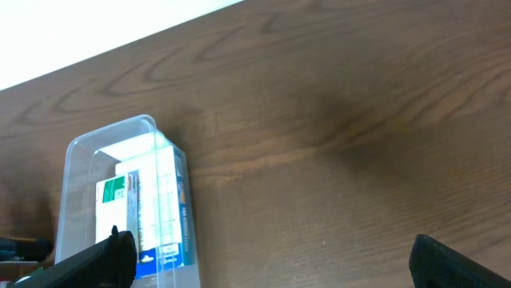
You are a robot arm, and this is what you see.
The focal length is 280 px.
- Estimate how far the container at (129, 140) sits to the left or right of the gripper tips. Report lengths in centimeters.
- left 21.1 cm
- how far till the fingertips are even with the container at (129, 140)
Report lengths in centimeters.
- 30.3 cm
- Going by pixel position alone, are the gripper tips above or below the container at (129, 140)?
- below
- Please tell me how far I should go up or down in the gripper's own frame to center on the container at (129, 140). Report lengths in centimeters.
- down 8.0 cm
